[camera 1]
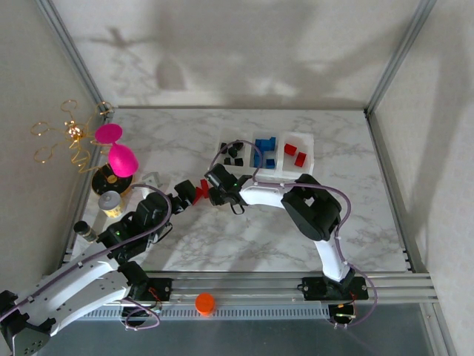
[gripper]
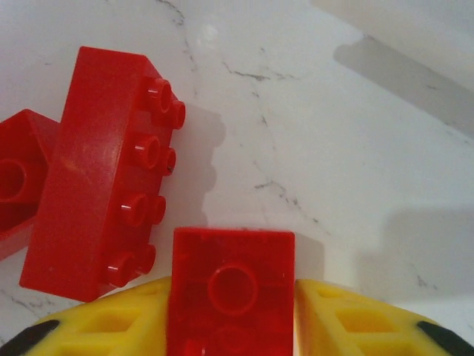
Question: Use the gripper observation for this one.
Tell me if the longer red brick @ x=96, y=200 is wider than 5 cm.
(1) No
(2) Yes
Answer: 1

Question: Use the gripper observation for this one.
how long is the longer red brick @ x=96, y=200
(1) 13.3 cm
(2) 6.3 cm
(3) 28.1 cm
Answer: 2

